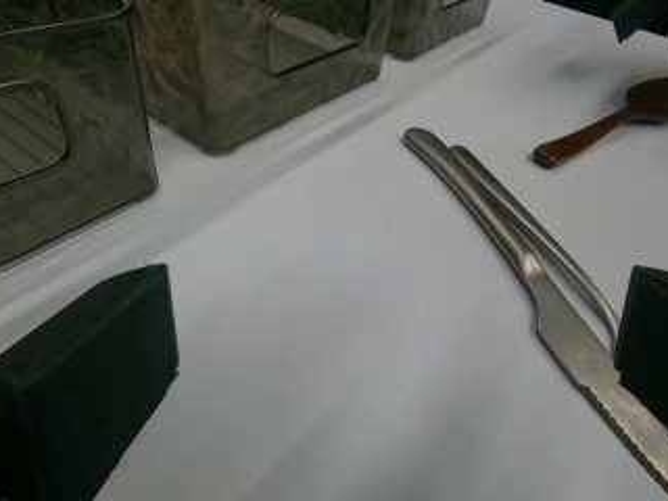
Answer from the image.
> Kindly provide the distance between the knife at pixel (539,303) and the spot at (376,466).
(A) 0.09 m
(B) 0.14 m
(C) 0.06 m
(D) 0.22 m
(A) 0.09 m
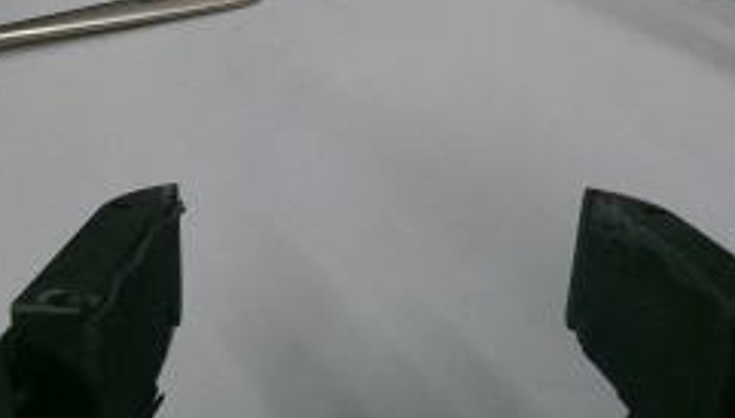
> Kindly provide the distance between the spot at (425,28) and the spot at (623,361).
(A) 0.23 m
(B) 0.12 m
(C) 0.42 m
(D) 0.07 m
(B) 0.12 m
